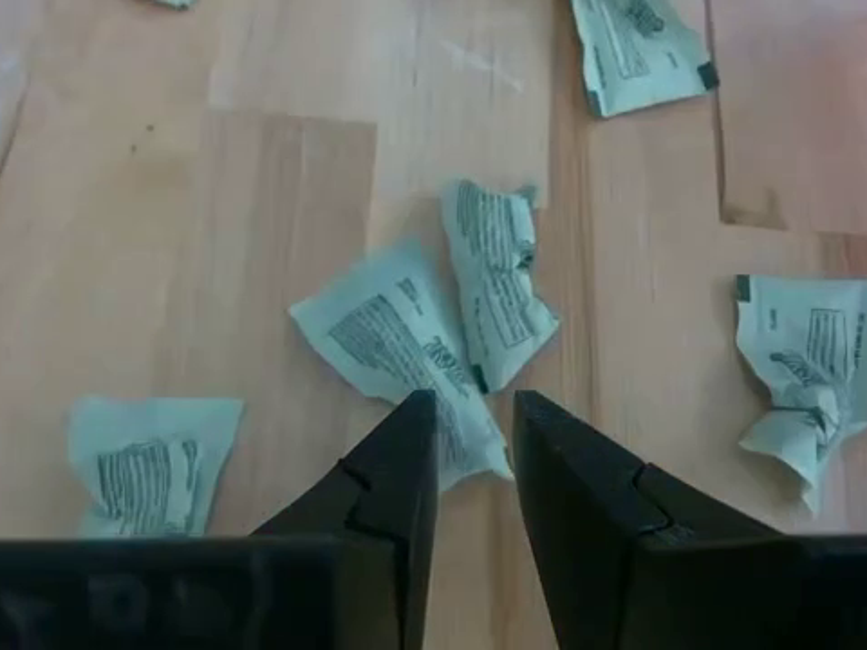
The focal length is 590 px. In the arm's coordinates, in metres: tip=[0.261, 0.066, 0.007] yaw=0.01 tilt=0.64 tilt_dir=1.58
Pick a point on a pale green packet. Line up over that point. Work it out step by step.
Pale green packet: at (815, 322)
Spot straight below the gripper: (481, 430)
Offset right in the image ~ 0.078 m
Offset up in the image ~ 0.025 m
Image right, in the arm's axes = (cos(yaw), sin(yaw)) = (cos(0.01), sin(0.01)) = (1.000, 0.010)
Image up, in the arm's axes = (-sin(yaw), cos(yaw)) = (-0.010, 1.000)
Move = offset right * image right + offset up * image up = 0.078 * (1.000, 0.010) + 0.025 * (-0.010, 1.000) = (0.078, 0.026) m
Target = tip + move = (0.261, 0.066) + (0.078, 0.026) = (0.339, 0.092) m
Length of the move = sqrt(0.078**2 + 0.026**2) = 0.082 m
Lined up already (within 0.02 m)? 0.082 >= 0.02, so no
